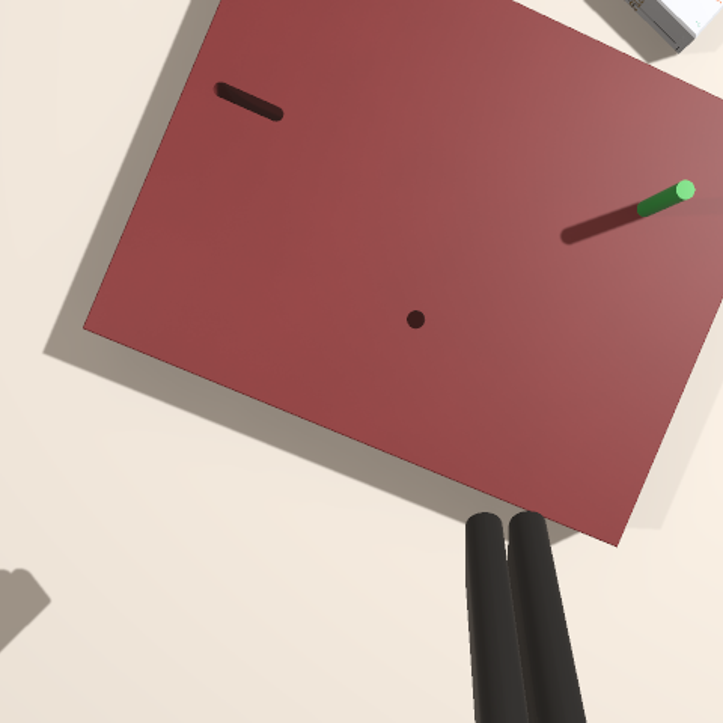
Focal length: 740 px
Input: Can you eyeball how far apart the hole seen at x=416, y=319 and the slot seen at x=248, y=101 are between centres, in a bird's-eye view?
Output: about 0.09 m
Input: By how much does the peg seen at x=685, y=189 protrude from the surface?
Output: about 0.03 m
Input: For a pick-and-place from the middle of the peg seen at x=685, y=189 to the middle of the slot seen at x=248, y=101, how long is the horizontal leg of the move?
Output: about 0.14 m
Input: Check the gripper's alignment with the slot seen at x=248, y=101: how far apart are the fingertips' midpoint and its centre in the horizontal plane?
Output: about 0.13 m
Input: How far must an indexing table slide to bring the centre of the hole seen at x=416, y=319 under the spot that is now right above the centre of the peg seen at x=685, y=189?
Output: about 0.09 m
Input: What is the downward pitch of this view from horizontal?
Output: about 88 degrees
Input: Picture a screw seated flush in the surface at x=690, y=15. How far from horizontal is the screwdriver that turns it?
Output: about 89 degrees
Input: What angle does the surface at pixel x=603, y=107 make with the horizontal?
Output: about 0 degrees
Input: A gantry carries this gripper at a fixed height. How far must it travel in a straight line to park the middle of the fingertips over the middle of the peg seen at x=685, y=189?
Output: about 0.11 m
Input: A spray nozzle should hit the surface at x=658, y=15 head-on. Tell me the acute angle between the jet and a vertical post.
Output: about 89 degrees
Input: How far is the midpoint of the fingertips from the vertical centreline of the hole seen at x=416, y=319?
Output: about 0.04 m
